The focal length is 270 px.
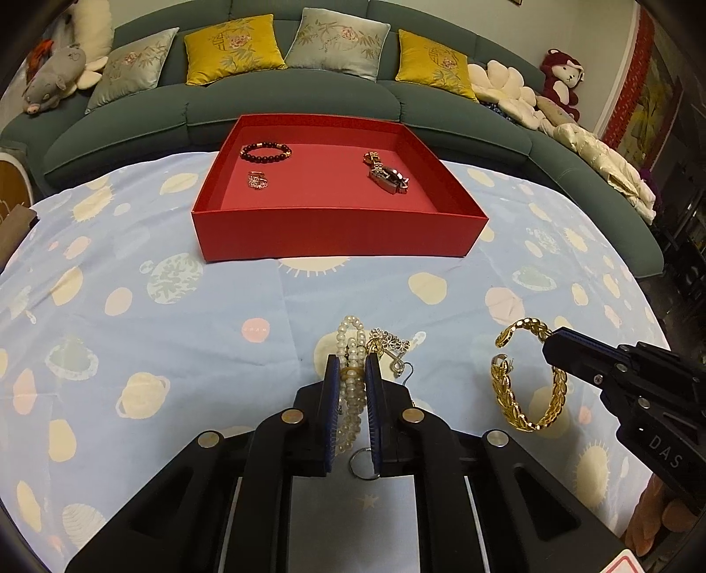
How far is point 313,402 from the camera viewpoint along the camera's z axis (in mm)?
89

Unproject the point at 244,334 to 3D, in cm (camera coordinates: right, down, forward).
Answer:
(-7.2, 2.5, 16.9)

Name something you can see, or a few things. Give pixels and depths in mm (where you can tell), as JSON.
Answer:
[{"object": "silver flower earring", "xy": [393, 343], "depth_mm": 183}, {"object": "white pearl bracelet", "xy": [352, 388]}]

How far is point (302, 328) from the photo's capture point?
0.180 meters

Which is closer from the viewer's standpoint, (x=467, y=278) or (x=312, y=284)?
(x=312, y=284)

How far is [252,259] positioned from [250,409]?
118 mm

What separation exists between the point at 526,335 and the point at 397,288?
127mm

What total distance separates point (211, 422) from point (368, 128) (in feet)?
1.315

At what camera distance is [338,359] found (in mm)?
118

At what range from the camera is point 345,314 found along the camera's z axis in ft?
0.631

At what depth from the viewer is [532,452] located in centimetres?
14.4

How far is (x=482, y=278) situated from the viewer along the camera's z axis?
0.242 meters

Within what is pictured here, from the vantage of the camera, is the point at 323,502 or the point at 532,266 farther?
the point at 532,266

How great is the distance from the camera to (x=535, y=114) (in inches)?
46.66

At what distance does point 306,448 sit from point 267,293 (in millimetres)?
140

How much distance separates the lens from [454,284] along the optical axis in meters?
0.229

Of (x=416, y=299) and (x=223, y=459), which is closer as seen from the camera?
(x=223, y=459)

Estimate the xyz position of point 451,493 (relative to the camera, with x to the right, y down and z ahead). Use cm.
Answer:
(2.2, 4.6, 4.8)
